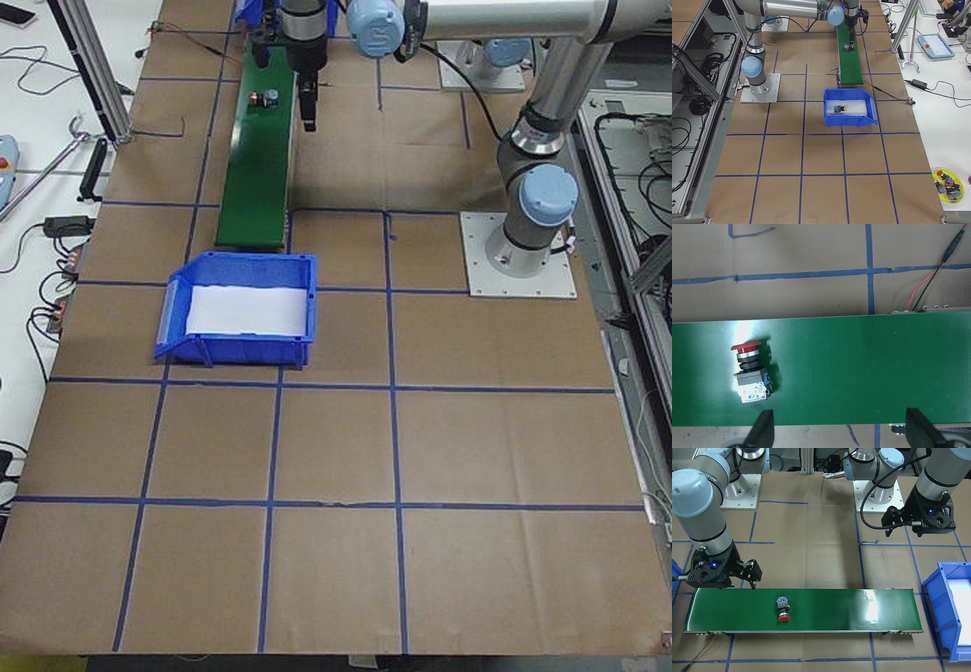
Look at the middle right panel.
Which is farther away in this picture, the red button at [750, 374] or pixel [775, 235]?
pixel [775, 235]

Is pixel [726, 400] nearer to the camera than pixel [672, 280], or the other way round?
pixel [726, 400]

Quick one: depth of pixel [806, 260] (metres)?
0.381

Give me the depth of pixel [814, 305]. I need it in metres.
0.378

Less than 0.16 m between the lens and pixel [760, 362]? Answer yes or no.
no

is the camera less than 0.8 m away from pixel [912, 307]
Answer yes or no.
yes

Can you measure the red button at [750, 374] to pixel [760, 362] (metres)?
0.023

